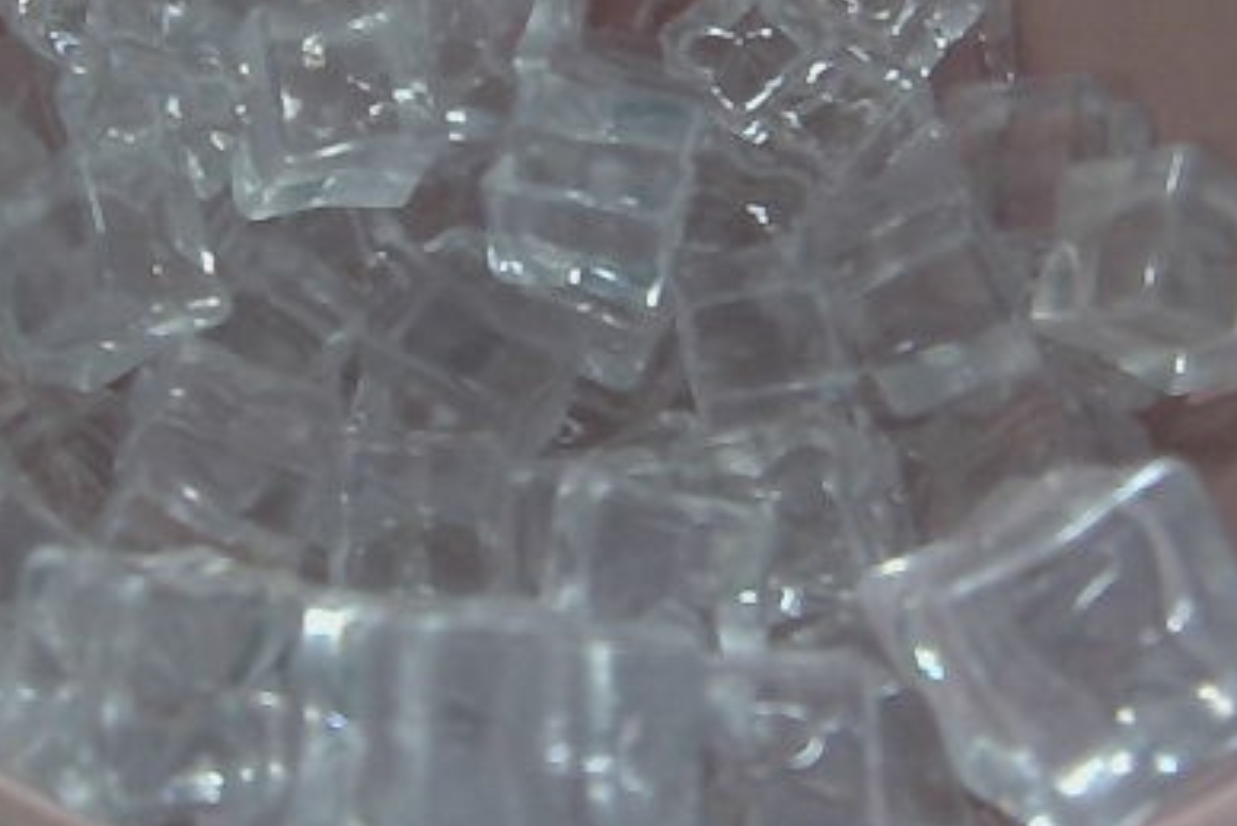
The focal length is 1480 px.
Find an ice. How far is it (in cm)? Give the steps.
Location: (1091, 642)
Edges: (1001, 491), (1176, 792)
Size in pixels = √((1176 - 1001)² + (792 - 491)²) = 348 px
Actual size ≈ 2.8 cm
Depth = focal length · actual size / size in pixels = 1480 · 2.8 / 348 = 11.9 cm
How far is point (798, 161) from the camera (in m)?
0.208
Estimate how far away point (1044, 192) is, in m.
0.199
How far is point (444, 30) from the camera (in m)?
0.200
